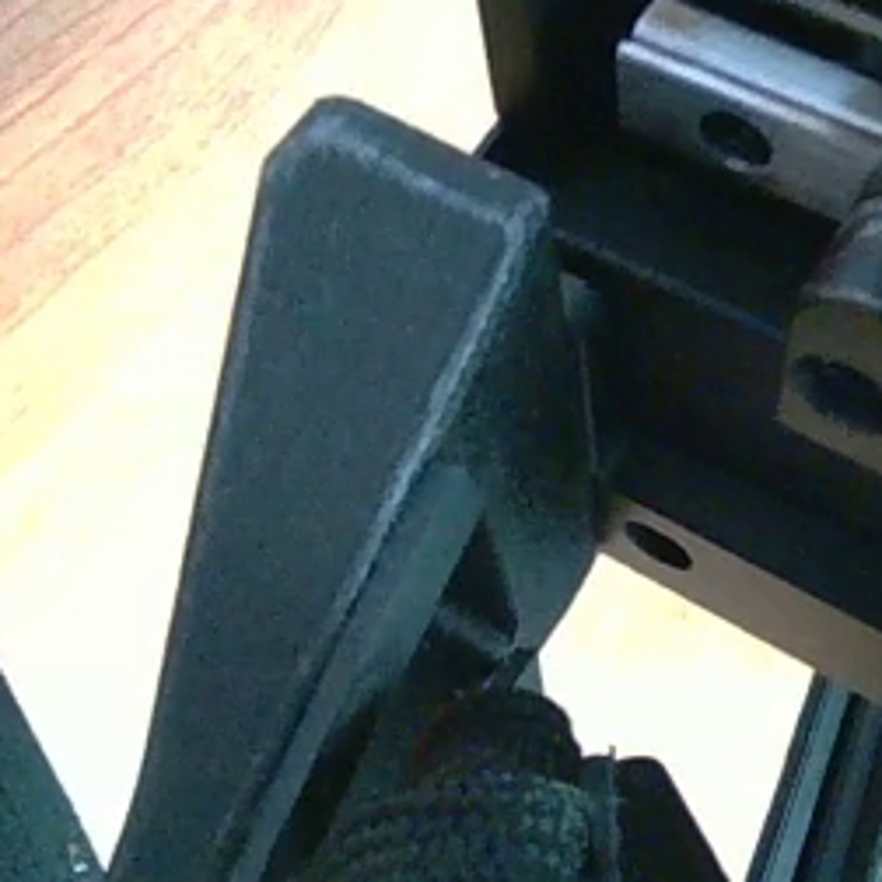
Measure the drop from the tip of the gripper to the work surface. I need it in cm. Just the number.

13.6

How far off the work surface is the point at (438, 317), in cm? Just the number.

14.7

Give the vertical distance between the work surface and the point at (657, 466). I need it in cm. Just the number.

12.7

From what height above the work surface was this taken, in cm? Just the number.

20.9

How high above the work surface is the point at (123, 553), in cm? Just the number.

0.0

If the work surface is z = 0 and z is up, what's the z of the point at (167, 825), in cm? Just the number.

12.8

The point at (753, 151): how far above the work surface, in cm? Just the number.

15.4

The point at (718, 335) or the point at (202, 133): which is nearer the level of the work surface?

point at (202, 133)

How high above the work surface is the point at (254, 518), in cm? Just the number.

13.6

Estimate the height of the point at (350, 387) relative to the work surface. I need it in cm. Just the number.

14.2

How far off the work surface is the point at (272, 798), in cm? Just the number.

13.3

